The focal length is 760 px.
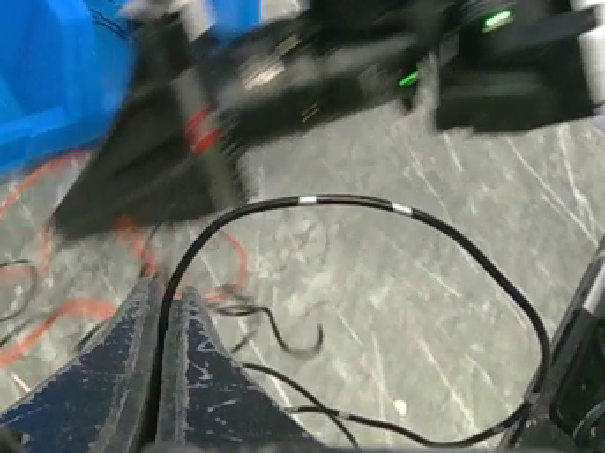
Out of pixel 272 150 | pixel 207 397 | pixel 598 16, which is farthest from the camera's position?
pixel 272 150

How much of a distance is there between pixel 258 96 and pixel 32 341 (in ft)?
0.699

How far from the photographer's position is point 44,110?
0.502 meters

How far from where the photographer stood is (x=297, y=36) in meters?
0.380

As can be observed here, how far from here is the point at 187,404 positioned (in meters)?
0.086

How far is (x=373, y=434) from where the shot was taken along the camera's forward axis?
52.8cm

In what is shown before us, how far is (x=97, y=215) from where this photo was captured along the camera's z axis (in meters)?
0.368

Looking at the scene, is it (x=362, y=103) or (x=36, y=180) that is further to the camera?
(x=36, y=180)

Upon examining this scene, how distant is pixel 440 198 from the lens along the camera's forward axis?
2.202ft

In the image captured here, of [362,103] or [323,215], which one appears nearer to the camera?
[362,103]

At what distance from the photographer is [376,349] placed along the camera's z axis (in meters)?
0.563

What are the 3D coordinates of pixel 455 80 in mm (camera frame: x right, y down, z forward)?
(72, -70, 373)

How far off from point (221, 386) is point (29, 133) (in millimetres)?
414

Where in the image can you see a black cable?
[376, 205]

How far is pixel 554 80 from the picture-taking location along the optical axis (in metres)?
0.369

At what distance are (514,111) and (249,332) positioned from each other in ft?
0.785

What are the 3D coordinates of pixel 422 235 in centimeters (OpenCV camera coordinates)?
(9.6, 0.7, 64.2)

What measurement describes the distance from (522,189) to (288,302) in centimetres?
28.6
